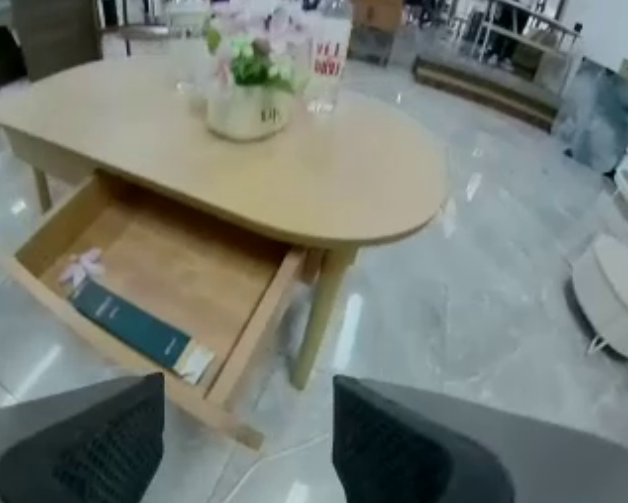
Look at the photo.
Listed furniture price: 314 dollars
**Work out which of the drawer at (151,300) and the spot at pixel (56,171) is closer to the camera. Return JSON.**
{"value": "drawer at (151,300)"}

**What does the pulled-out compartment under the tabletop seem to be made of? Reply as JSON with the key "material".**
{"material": "wood"}

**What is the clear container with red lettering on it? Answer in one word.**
Bottle

**the spot at pixel (258,274) further from lens than the spot at pixel (276,208)
Return JSON.**
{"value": true}

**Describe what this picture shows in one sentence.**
A robot gripper's view of a light wooden table with rounded ends, an open drawer holding a dark box and a small flower, and a pot of flowers on top.

**What is the true 3D distance from the spot at pixel (258,274) to the spot at pixel (56,171) (centimeters)? No need to be exact. Return JSON.**
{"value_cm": 47}

**distance the drawer at (151,300) and the spot at pixel (22,228)
Report lengths in centimeters. No need to be exact. Return JSON.**
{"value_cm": 87}

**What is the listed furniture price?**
314 dollars

